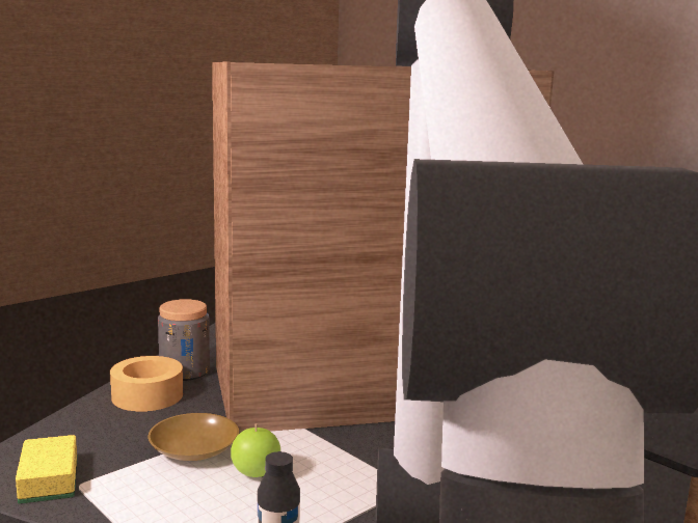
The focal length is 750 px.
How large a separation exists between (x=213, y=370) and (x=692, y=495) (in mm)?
1129

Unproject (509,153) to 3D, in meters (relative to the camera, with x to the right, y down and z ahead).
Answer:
(0.067, -0.046, 0.317)

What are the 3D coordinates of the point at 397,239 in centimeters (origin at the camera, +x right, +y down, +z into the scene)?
(7.0, -3.3, 109.6)

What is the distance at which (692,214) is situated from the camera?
0.823 ft

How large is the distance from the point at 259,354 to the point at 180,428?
6.37 inches

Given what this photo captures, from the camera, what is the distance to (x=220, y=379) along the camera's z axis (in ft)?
4.12

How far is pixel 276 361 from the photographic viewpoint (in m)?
1.10

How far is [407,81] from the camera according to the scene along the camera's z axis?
1.04m

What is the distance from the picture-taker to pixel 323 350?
1.11 meters

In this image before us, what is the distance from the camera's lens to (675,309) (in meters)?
0.24

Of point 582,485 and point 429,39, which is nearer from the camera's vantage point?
point 582,485

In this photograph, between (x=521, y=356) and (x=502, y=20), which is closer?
(x=521, y=356)

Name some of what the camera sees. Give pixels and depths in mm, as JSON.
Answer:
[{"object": "bottle", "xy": [278, 491], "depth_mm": 789}, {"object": "bowl", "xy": [193, 436], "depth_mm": 1090}, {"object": "sponge", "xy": [47, 469], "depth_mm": 931}]

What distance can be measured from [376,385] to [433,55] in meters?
0.71

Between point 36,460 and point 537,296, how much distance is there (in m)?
0.88

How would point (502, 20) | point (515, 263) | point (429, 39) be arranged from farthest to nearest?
point (502, 20) > point (429, 39) > point (515, 263)

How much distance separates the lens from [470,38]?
492mm

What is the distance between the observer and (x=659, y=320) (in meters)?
0.24
